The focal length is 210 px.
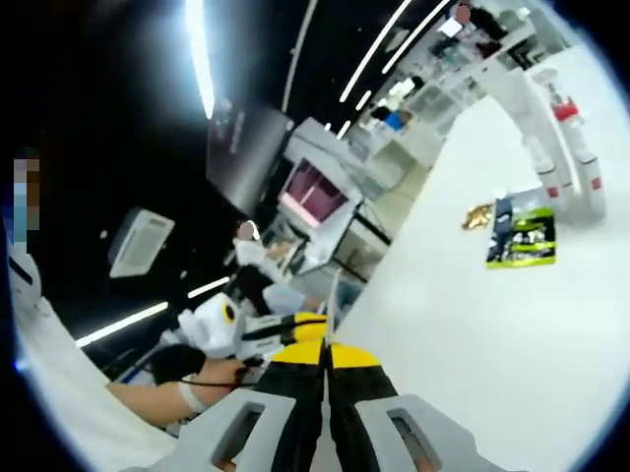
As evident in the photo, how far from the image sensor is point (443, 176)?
0.544 metres

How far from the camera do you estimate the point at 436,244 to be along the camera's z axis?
0.389 meters

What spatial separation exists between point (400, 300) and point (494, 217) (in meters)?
0.236

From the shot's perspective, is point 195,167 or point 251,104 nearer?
point 251,104

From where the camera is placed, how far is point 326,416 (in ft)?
0.727

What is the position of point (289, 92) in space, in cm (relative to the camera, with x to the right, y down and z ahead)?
(-69.1, -275.0, 297.5)

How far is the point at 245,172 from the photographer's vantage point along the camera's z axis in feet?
2.403

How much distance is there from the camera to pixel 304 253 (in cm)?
88.3

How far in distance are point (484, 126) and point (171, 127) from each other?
2570 mm

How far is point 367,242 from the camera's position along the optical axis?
6.688ft

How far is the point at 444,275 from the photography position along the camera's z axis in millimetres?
314

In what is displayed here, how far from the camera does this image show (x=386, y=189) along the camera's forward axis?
358.5cm

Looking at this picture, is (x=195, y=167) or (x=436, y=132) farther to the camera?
(x=195, y=167)

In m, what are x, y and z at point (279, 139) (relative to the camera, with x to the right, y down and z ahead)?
(-0.145, -0.314, 0.547)

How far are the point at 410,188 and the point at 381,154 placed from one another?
2.863ft

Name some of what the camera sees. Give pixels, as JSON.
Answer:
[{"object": "bottles", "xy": [589, 170]}]

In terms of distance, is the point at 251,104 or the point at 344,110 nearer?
the point at 251,104

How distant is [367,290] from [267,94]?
11.126 ft
